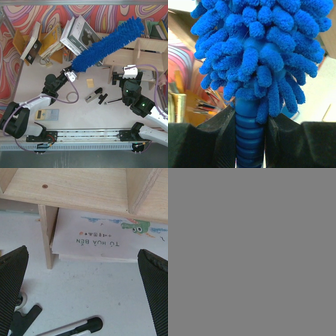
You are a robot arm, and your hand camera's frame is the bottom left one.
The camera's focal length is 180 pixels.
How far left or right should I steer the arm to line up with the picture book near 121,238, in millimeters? right: 73mm
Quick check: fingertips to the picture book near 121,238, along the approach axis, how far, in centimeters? 13.4cm
